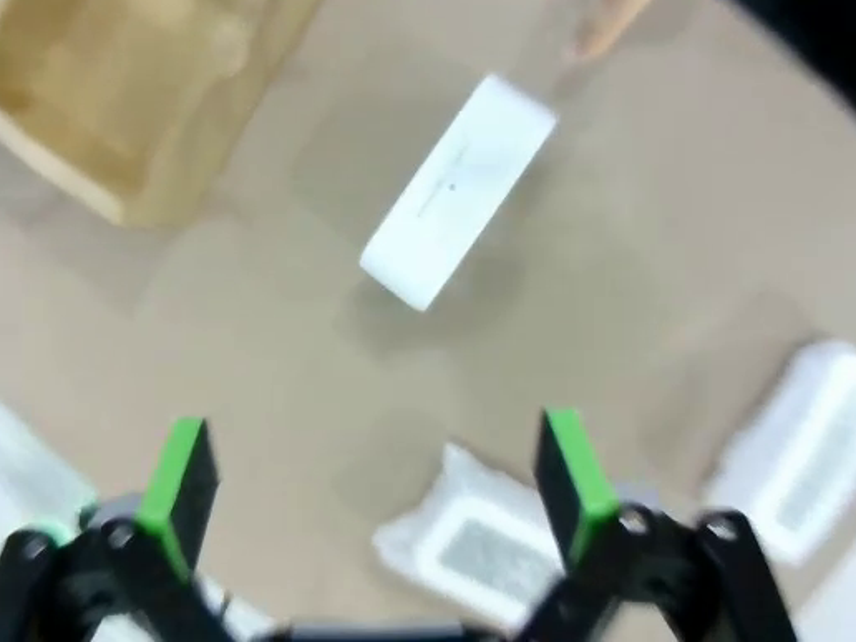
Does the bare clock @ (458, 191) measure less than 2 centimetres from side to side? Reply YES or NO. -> NO
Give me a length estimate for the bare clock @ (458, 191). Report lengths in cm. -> 13.3 centimetres
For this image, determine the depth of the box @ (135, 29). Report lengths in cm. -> 42.3 centimetres
